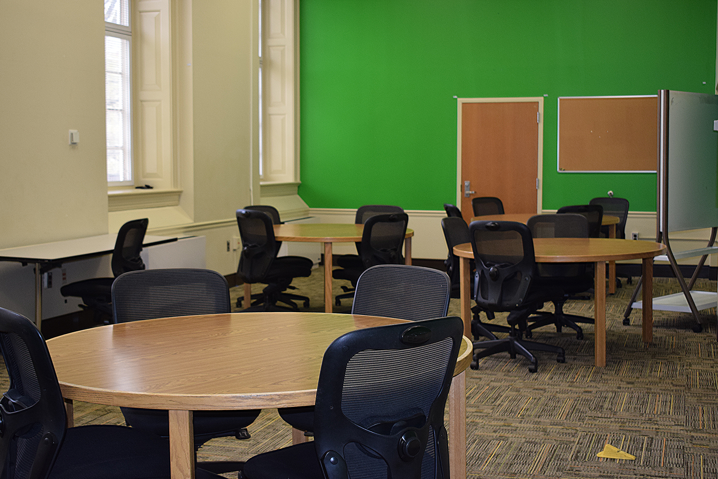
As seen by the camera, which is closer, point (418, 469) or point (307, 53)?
point (418, 469)

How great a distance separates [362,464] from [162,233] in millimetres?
5280

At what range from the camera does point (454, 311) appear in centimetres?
633

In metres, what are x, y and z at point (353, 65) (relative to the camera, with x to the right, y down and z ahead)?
(-0.07, -2.33, 9.09)

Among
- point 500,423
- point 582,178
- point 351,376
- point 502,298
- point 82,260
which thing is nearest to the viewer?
point 351,376

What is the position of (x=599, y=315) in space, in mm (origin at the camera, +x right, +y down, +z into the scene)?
(1582, 502, 4465)

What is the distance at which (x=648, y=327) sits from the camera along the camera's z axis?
16.8 ft

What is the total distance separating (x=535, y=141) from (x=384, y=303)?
20.5ft

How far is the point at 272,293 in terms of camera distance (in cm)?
608

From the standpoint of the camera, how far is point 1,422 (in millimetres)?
1687

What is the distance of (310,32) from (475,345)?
19.6ft

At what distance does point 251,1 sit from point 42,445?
6.98 metres

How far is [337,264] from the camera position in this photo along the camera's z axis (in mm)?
6270

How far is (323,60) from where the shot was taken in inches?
363

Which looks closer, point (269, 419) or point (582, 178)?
point (269, 419)

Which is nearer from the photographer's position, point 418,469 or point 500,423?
point 418,469

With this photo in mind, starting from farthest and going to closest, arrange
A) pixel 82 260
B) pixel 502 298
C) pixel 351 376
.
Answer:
pixel 82 260
pixel 502 298
pixel 351 376

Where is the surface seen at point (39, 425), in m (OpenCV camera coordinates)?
(-0.79, 0.46, 1.69)

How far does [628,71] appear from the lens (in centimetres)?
811

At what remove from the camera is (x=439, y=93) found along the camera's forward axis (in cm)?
876

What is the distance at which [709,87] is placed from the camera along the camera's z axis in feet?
25.8

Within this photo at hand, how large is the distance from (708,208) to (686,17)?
10.8 feet

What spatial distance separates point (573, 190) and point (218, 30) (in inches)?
181
